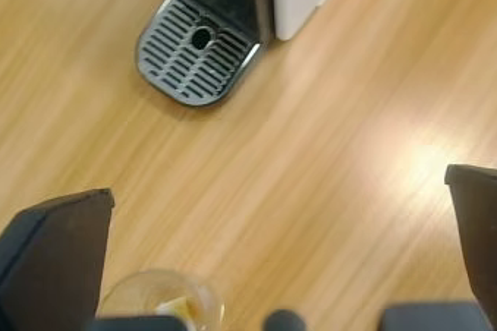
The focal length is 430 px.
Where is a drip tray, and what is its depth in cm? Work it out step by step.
Location: (195, 53)
Opposite edges: (148, 25), (234, 83)
Size in the image = √((234 - 148)² + (83 - 25)²) = 104 px
True size ≈ 8.3 cm
Distance = focal length · true size / size in the image = 430 · 8.3 / 104 = 34.3 cm
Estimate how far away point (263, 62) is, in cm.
36.9
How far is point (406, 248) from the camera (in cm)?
35.5
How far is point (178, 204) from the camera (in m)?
0.361
